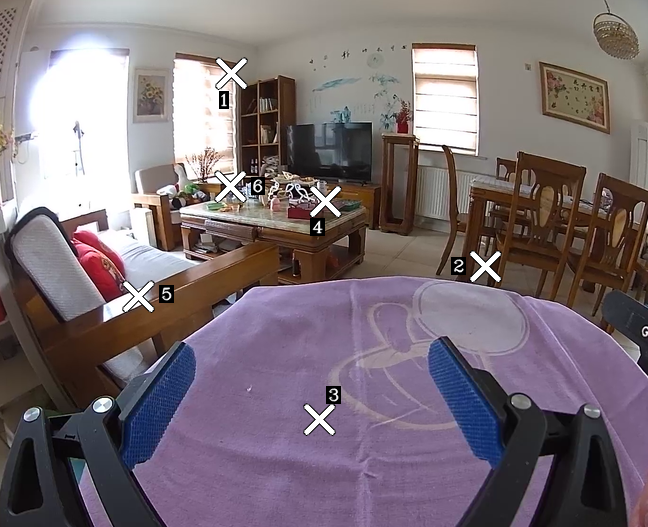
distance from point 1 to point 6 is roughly 2.61 meters
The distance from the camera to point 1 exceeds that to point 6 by 1.21 meters.
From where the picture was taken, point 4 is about 2.12 meters away.
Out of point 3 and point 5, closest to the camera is point 3.
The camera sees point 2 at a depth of 2.34 meters.
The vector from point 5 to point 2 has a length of 2.55 meters.
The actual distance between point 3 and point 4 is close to 2.00 meters.
